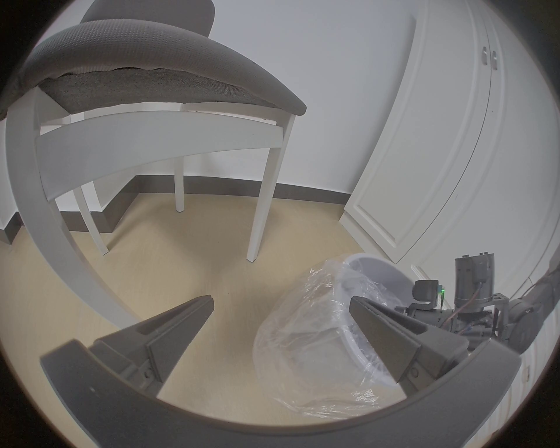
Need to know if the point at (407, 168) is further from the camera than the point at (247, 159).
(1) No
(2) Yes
(1)
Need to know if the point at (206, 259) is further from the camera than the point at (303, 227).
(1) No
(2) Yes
(1)
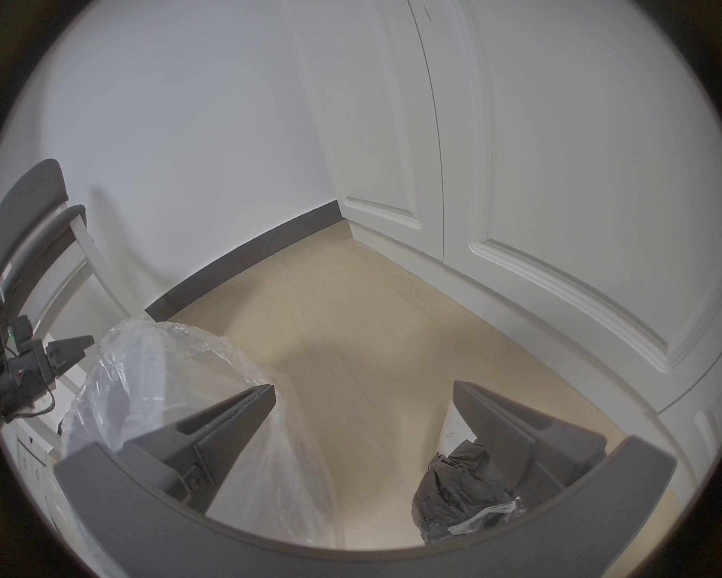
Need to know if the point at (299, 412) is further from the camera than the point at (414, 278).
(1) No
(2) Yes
(1)
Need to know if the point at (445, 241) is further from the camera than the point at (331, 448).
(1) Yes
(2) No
(1)
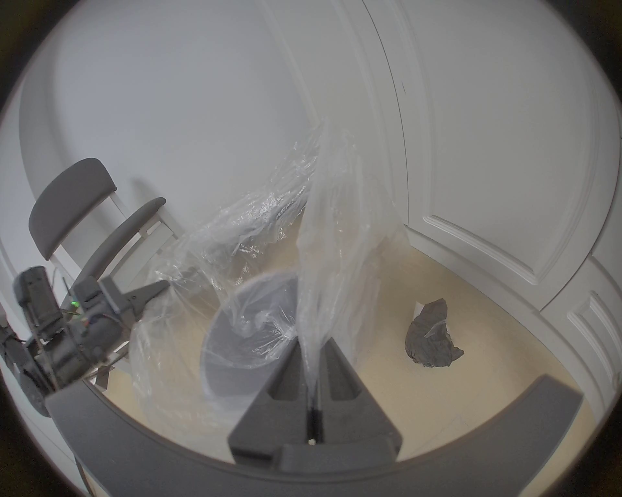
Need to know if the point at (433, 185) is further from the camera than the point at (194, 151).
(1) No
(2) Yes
(1)
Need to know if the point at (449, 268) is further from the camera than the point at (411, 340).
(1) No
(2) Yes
(2)
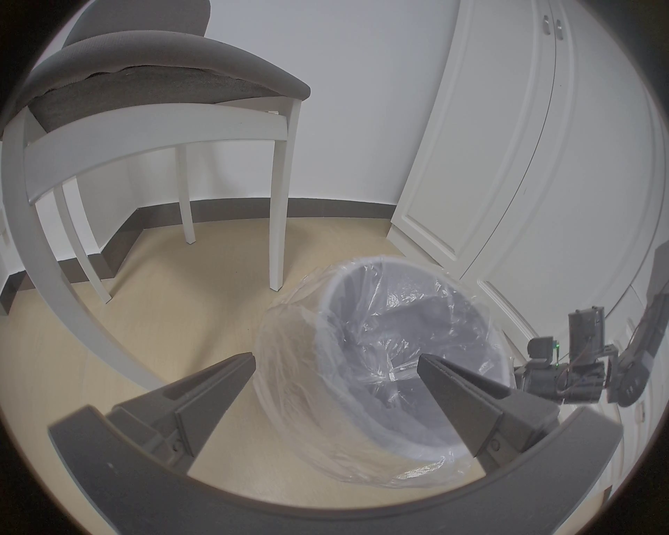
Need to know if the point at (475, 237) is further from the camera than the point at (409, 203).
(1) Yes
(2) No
(2)
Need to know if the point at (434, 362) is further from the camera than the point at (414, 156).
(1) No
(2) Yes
(1)
